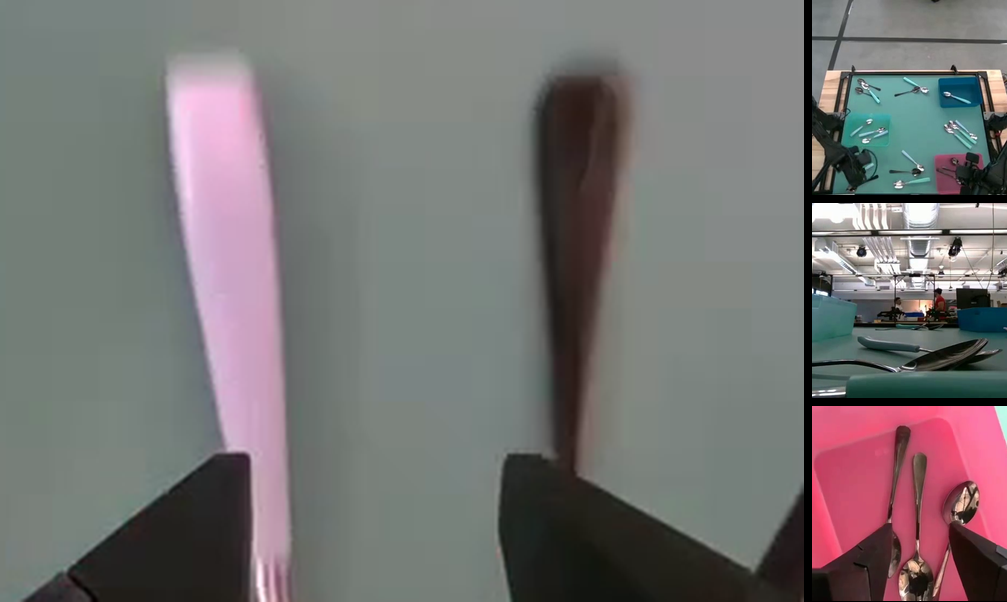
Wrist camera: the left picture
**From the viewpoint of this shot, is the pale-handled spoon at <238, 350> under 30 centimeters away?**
yes

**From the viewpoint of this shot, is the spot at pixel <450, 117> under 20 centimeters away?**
yes

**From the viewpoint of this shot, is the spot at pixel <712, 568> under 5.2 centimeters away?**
no

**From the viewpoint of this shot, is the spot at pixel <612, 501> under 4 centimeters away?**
no

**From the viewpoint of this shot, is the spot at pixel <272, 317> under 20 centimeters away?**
yes

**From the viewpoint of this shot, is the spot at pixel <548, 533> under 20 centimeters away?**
yes

